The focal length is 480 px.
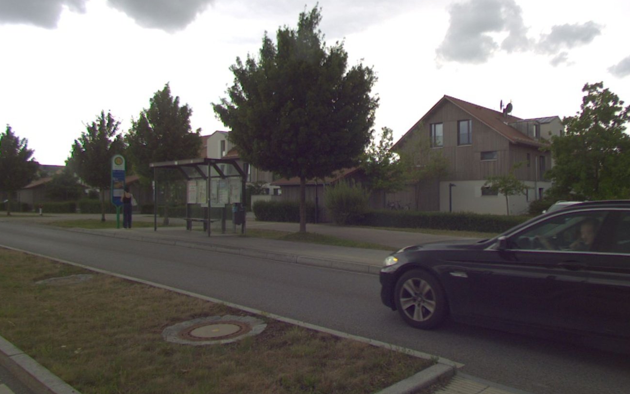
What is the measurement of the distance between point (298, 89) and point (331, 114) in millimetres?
1222

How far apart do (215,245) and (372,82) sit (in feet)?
21.8

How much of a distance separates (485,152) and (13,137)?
4020cm

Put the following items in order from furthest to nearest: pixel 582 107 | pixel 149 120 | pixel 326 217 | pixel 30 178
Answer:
pixel 30 178 > pixel 326 217 > pixel 149 120 > pixel 582 107

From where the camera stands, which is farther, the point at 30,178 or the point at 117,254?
the point at 30,178

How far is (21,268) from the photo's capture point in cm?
953

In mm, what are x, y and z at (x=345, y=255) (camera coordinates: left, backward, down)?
(-714, -10994, 1292)

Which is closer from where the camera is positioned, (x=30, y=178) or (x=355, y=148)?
(x=355, y=148)

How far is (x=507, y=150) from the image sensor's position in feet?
122

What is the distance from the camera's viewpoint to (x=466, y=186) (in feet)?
131

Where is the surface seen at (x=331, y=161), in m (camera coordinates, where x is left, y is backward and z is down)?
(-0.52, -14.32, -1.02)

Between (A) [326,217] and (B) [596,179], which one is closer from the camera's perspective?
(B) [596,179]

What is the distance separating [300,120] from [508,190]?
22307 millimetres

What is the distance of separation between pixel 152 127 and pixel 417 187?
2260 centimetres

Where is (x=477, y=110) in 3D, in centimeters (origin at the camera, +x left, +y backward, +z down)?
(-1458, -4208, -749)

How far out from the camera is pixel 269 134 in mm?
13636

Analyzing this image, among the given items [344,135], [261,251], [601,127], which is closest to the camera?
[261,251]

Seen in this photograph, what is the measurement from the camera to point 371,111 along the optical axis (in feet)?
47.8

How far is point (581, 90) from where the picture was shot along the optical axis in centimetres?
1639

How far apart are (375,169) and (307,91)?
13.6 metres

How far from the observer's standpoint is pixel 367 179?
1121 inches

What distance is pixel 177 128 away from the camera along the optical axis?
75.0ft

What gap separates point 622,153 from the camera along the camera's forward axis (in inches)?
655
